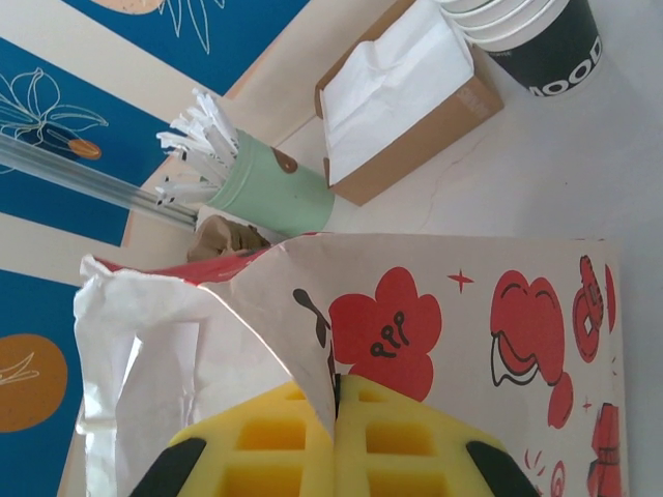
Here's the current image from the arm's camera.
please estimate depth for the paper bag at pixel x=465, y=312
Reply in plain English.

142 millimeters or so.

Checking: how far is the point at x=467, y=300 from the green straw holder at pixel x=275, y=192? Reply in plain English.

Approximately 403 millimeters.

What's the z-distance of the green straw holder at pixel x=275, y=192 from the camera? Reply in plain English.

Maybe 518 millimeters.

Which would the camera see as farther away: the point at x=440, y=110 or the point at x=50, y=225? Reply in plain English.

Looks like the point at x=50, y=225.

